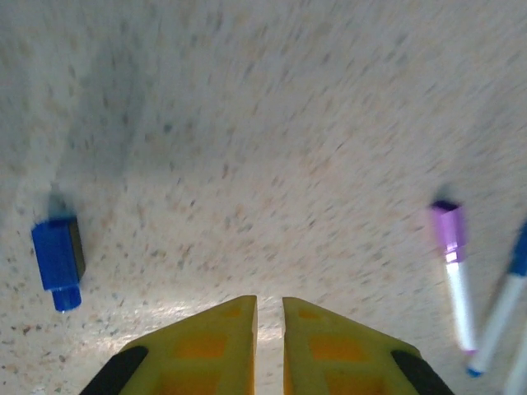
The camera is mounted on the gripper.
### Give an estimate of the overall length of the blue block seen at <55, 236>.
3.4 centimetres

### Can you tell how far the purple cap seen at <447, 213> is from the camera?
16.3 centimetres

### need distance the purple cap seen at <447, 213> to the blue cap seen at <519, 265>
7.9 centimetres

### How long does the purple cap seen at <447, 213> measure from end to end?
3.5 centimetres

